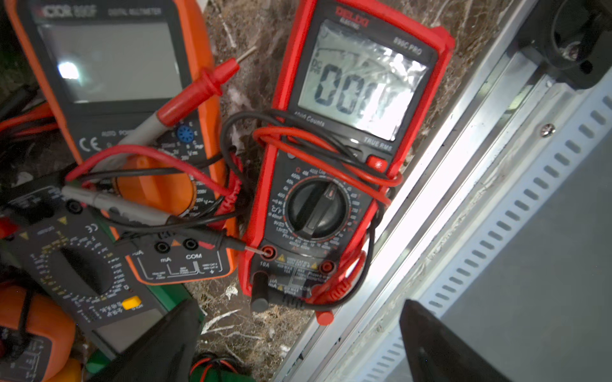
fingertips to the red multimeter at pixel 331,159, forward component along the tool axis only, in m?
0.05 m
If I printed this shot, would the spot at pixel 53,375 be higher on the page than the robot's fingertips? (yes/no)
No
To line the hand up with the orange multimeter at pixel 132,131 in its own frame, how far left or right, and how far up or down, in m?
Left by 0.08 m, up by 0.06 m
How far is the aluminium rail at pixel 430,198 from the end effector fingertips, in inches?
6 in
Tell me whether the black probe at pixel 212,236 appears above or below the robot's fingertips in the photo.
Above
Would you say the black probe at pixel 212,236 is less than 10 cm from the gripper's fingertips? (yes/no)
Yes
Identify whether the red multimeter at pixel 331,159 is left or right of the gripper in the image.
Right
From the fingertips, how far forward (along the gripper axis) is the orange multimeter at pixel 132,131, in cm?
5 cm
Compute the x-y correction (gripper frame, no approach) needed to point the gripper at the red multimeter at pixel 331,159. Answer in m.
Right by 0.02 m, up by 0.05 m
